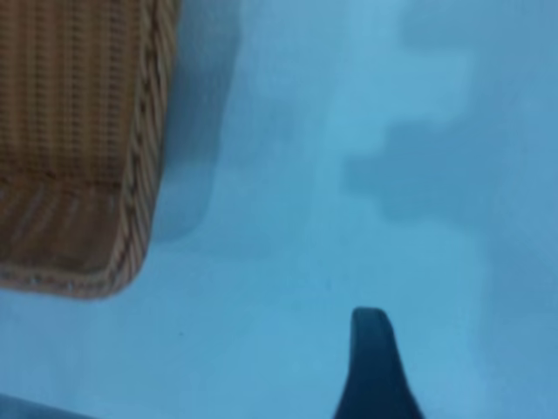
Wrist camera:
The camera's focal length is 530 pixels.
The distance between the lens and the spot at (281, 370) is 36.0 cm.
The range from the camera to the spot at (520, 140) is 29.5 cm.
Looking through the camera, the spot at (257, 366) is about 36.2 cm away.
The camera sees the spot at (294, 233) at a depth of 33.2 cm.
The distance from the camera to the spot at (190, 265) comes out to 35.0 cm.
